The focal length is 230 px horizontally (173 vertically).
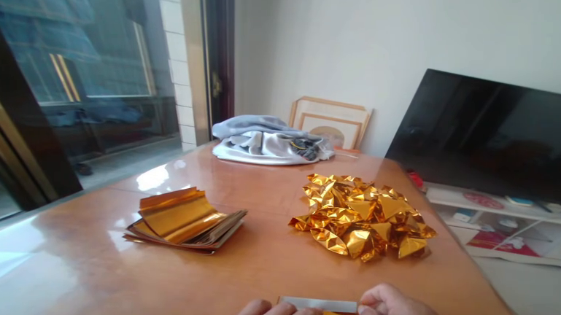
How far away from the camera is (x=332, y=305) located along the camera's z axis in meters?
0.246

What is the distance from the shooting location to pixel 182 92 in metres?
1.501

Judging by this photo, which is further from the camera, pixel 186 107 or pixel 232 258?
pixel 186 107

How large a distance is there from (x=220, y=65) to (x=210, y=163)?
0.662 meters

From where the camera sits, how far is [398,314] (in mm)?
184

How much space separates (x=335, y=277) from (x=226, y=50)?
1.390m

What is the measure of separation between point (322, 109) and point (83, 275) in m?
1.435

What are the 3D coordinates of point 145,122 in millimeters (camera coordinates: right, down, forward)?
(-606, -190, 1287)

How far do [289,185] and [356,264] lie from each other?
370 mm

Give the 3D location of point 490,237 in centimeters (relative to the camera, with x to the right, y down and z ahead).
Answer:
(163.0, 79.8, 143.5)

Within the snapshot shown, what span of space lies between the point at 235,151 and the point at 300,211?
1.432 ft

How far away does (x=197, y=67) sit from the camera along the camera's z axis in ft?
4.350

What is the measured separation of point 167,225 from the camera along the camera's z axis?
39.7cm

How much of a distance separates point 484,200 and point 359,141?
944 millimetres

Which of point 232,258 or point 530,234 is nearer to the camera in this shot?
point 232,258

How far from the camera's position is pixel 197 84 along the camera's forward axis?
4.530ft

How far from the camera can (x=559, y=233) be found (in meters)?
1.170

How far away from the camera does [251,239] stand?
1.344 feet

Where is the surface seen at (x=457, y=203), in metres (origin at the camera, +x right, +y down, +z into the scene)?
(1.047, 0.344, 1.182)

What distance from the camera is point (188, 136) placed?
1.595 meters
